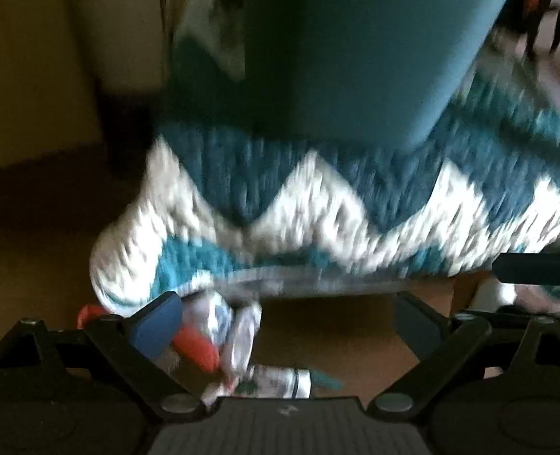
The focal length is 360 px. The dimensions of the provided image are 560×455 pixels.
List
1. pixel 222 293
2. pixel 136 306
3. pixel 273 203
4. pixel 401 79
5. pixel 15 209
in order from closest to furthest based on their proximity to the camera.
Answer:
pixel 401 79 → pixel 273 203 → pixel 136 306 → pixel 222 293 → pixel 15 209

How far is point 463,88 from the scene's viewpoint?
0.436 meters

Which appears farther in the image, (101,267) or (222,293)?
(222,293)

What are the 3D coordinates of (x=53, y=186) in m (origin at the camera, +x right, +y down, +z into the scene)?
(-0.553, -0.092, 0.761)

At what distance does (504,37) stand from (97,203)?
92.1 centimetres

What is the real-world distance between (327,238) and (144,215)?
17.4 cm

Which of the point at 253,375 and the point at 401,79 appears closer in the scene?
the point at 401,79

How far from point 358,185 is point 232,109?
15.4 cm

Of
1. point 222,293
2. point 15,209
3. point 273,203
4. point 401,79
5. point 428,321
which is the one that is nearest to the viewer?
point 428,321

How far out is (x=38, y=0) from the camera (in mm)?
450

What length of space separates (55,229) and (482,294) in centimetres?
85.5

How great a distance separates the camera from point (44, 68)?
1.892 ft

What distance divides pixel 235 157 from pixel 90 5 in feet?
1.868

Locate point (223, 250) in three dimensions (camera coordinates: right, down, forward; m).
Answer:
(-0.061, 0.025, 0.392)

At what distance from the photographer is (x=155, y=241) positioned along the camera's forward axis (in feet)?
1.109

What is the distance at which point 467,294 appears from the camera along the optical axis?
55.6cm

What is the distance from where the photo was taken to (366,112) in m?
0.302

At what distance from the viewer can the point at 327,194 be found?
0.328m

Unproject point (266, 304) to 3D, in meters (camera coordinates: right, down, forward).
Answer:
(-0.024, 0.142, 0.661)

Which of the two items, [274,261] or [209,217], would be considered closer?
[209,217]

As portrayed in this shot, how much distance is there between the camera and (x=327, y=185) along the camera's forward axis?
331 millimetres

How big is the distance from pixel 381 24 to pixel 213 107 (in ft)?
0.677

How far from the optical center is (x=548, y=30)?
0.492 meters
